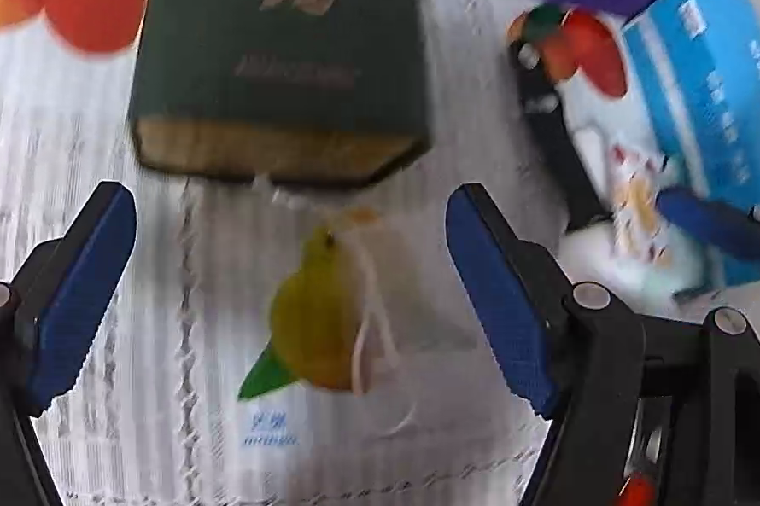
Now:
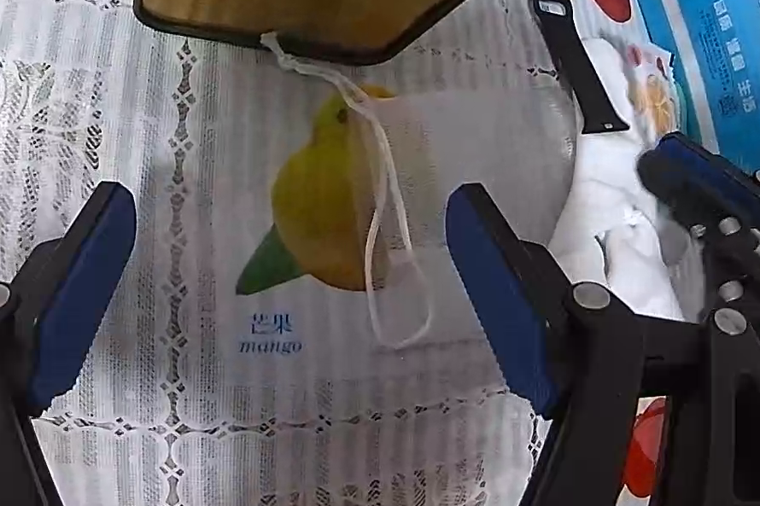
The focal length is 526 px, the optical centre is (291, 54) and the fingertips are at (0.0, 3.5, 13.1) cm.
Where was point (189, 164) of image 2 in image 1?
[194, 293]
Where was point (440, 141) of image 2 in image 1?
[424, 255]
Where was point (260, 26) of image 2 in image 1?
[252, 170]
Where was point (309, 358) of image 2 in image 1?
[304, 448]
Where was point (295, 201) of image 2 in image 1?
[289, 316]
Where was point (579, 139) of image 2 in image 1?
[562, 240]
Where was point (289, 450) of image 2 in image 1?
out of view
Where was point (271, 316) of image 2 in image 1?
[270, 416]
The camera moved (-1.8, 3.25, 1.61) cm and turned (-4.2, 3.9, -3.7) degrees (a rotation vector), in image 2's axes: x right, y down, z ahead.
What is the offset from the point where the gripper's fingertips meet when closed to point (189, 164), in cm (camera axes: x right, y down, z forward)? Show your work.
Same point in image 1: (194, 293)
Lens distortion: too large to triangulate
Estimated depth: about 14.0 cm
Right of the camera = (x - centre x) * depth / focal length = (189 - 291) * 14.0 / 526 = -2.7 cm
Down from the camera = (y - centre y) * depth / focal length = (164 - 54) * 14.0 / 526 = 2.9 cm
From the fingertips = (right, down, depth) - fingertips = (-2.7, 2.9, 14.0) - (0.0, 3.5, 13.1) = (-2.7, -0.6, 0.9) cm
Would closing now pinch that exact spot? maybe
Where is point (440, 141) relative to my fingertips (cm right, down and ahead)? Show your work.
Same point in image 1: (424, 255)
Lens distortion: too large to triangulate
Estimated depth: about 16.9 cm
Right of the camera: about 5.0 cm
Down from the camera: about 2.9 cm
From the fingertips = (right, down, depth) - fingertips = (5.0, 2.9, 16.9) - (0.0, 3.5, 13.1) = (5.0, -0.6, 3.8) cm
Would closing now pinch that exact spot? no
